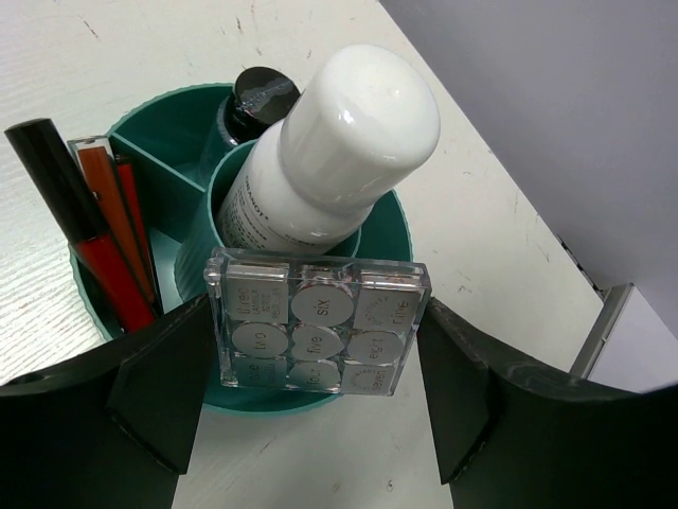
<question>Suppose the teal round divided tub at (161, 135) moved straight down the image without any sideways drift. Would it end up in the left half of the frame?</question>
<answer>Yes.</answer>
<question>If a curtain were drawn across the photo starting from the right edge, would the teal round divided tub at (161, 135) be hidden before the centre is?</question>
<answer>No.</answer>
